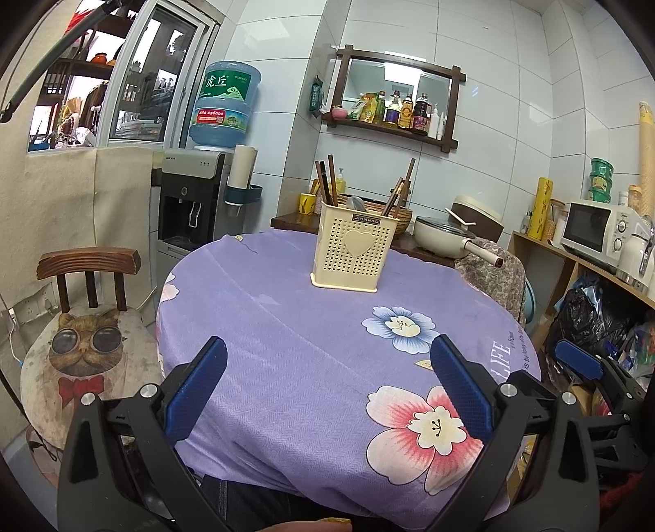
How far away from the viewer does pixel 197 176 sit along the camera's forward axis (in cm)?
83.2

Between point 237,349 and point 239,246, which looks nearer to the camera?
point 237,349

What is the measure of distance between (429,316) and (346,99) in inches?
53.74

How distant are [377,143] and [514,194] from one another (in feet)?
2.979

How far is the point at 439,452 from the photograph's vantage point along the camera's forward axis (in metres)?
0.167

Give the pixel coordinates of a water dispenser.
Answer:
(193, 196)

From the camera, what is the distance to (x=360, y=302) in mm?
453

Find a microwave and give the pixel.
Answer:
[594,224]

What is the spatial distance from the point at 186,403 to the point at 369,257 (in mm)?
434

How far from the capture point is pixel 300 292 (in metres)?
0.446

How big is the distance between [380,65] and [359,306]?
4.843 ft

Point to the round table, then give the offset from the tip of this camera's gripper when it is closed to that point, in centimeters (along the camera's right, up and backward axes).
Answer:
(287,348), offset (-4.8, -6.7, -16.2)

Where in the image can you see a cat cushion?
(82, 340)

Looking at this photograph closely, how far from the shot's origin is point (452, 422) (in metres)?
0.204

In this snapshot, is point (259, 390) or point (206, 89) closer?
point (259, 390)

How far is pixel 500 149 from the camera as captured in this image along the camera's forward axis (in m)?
1.131

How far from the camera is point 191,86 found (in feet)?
2.799

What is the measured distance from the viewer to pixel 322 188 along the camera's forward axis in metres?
0.435

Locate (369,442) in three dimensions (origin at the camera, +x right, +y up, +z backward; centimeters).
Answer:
(3.7, -15.7, -18.1)

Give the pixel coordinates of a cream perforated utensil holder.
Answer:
[352, 245]

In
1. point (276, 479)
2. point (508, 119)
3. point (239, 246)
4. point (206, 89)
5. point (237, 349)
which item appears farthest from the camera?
point (508, 119)

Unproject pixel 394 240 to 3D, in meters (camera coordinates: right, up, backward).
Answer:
(0.305, 0.110, -1.107)
